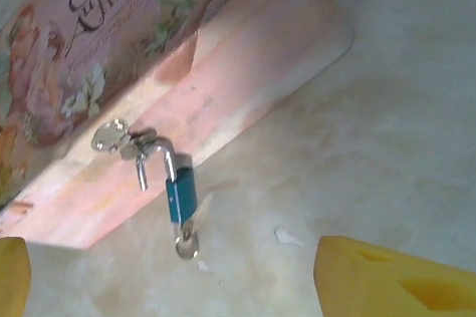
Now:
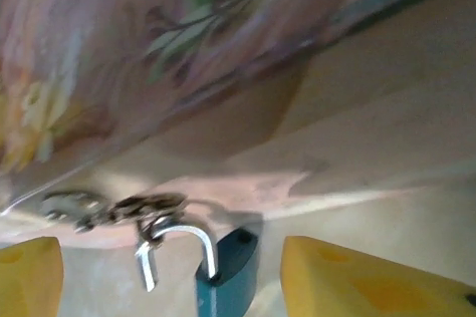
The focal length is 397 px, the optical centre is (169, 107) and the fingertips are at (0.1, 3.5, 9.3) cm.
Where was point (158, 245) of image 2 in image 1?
[146, 158]
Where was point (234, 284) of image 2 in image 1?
[187, 182]
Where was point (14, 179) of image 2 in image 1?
[72, 135]
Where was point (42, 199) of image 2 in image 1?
[95, 133]
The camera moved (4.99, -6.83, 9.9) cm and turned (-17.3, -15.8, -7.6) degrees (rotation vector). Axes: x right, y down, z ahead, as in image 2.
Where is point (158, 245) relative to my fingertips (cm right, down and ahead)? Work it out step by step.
Same point in image 1: (146, 158)
Lens distortion: small
Without the rotation = (146, 158) rotated by (17.3, 15.8, 7.6) degrees = (259, 40)
Shift in y = 40 − 245 = -205 px
Pixels from centre = 40 − 107 = -67 px
Depth = (focal length × move down − pixels from centre × move ahead) / shift = (397 × (-6.83) − (-67) × 9.9) / (-205) = (-2711.51 − (-663.3)) / (-205) = -2048.21 / (-205) = 10.0 cm
Right of the camera = (x − centre x) × depth / focal length = (158 − 169) × 10.0 / 397 = -0.3 cm
Down from the camera = (y − centre y) × depth / focal length = (245 − 107) × 10.0 / 397 = 3.5 cm
Offset = (right, down, depth) − fingertips = (-0.3, 3.5, 10.0) − (0.1, 3.5, 9.3) = (-0.4, 0.0, 0.7) cm
Between the fingers? maybe
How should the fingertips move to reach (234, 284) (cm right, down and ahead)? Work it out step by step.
Same point in image 1: (187, 182)
Lens distortion: small
Without the rotation = (187, 182) rotated by (17.3, 15.8, 7.6) degrees = (298, 71)
Shift in y = 71 − 284 = -213 px
Pixels from centre = 71 − 107 = -36 px
Depth = (focal length × move down − pixels from centre × move ahead) / shift = (397 × (-6.83) − (-36) × 9.9) / (-213) = (-2711.51 − (-356.4)) / (-213) = -2355.11 / (-213) = 11.1 cm
Right of the camera = (x − centre x) × depth / focal length = (234 − 169) × 11.1 / 397 = 1.8 cm
Down from the camera = (y − centre y) × depth / focal length = (284 − 107) × 11.1 / 397 = 4.9 cm
Offset = (right, down, depth) − fingertips = (1.8, 4.9, 11.1) − (0.1, 3.5, 9.3) = (1.7, 1.4, 1.8) cm
Between the fingers? no
